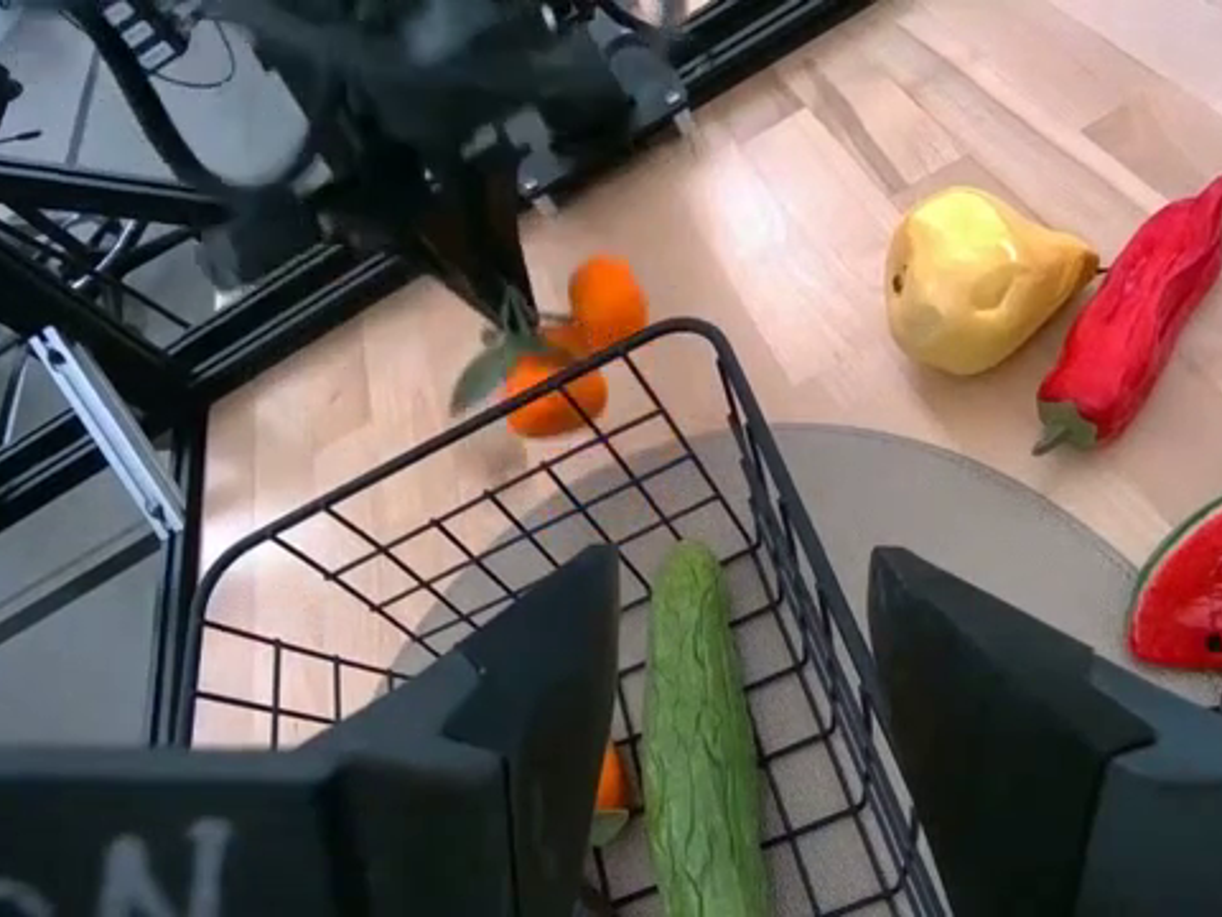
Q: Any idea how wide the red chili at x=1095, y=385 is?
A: 3.5 centimetres
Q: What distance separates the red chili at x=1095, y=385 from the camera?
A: 31.7 centimetres
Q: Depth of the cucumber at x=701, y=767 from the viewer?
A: 29.5 centimetres
